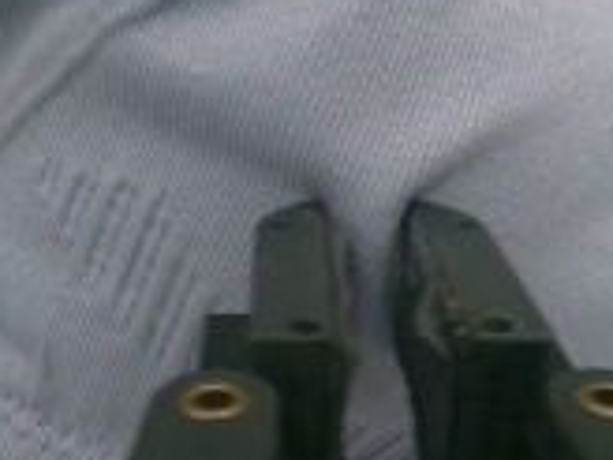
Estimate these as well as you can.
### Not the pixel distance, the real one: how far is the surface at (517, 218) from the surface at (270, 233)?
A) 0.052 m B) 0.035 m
B) 0.035 m

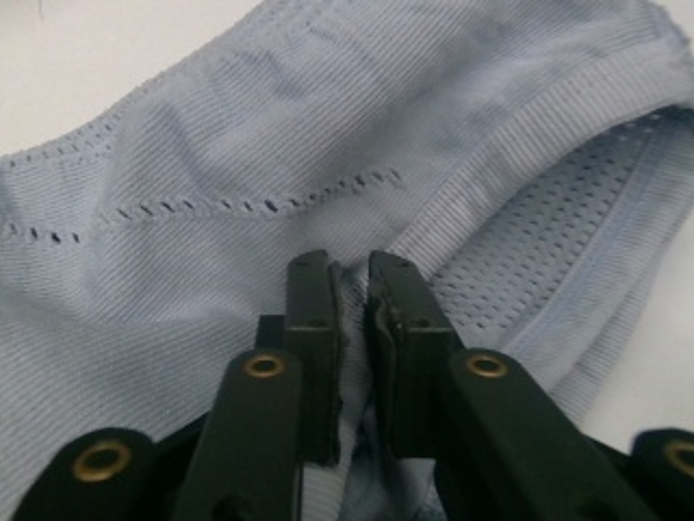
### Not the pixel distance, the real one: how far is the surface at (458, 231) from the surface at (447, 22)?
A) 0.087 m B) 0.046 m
B) 0.046 m

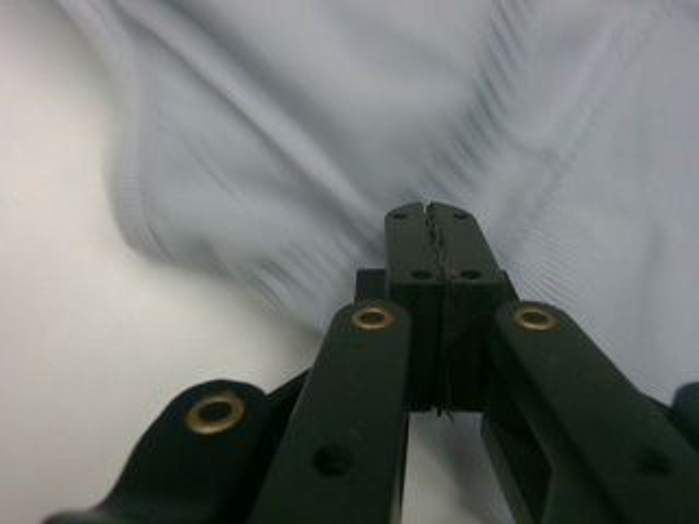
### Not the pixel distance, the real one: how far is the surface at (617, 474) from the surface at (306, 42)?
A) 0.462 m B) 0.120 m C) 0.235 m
B) 0.120 m

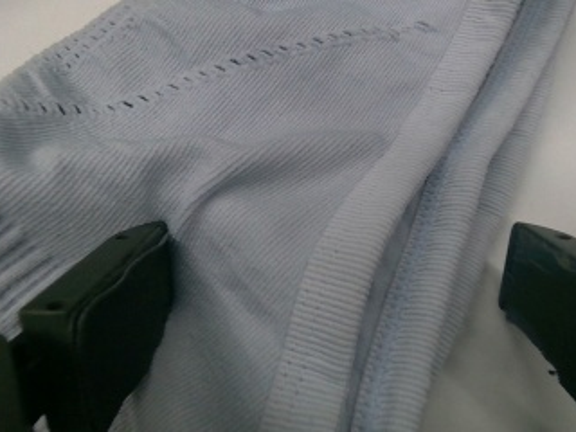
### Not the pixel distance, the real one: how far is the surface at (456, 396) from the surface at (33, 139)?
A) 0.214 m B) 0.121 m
B) 0.121 m

